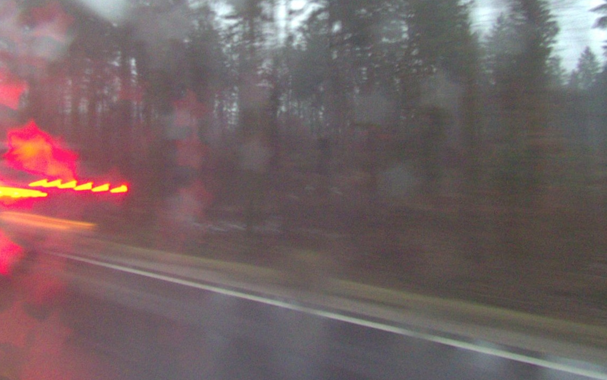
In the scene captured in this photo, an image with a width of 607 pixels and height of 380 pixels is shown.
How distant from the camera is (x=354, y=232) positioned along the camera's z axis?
41.1ft

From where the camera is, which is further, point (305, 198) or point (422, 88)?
point (422, 88)

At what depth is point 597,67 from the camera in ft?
62.3

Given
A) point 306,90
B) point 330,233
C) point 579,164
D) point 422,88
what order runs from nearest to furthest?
point 330,233, point 422,88, point 579,164, point 306,90

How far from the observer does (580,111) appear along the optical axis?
15056mm

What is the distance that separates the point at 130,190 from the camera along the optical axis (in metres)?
4.33

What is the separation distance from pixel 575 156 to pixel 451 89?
180 inches

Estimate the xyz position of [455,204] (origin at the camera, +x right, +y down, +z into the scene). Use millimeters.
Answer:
(2683, 235, 10303)

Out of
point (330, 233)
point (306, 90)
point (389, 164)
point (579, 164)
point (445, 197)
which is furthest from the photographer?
point (306, 90)

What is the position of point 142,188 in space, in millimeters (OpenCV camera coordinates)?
(-1368, -6, 4398)

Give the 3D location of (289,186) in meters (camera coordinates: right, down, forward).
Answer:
(-0.38, -0.09, 12.55)

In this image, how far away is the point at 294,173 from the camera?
39.3ft

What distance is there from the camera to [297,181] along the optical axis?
1196 cm

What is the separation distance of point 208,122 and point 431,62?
21.8m

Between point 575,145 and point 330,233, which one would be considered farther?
point 575,145

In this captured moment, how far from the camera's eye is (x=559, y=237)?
9620mm

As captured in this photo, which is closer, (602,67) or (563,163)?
(563,163)

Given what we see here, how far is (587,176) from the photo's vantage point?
1538cm

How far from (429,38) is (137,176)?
436 inches

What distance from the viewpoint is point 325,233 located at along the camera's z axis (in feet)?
38.9

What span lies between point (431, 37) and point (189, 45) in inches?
932

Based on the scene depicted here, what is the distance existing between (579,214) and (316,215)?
10.1 metres

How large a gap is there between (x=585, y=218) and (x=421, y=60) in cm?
780
